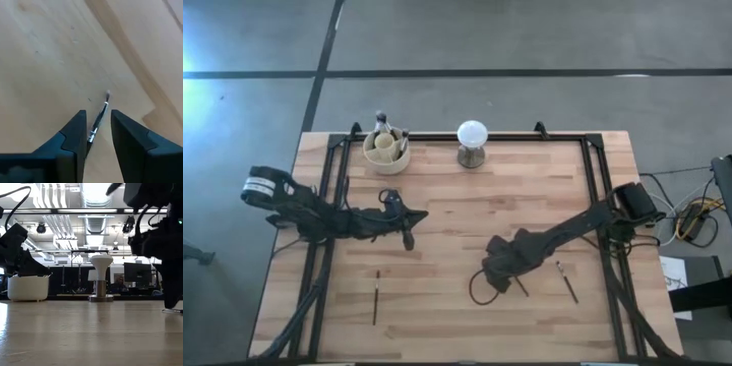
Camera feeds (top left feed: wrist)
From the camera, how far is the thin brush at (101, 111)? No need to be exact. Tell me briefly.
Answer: About 12 cm.
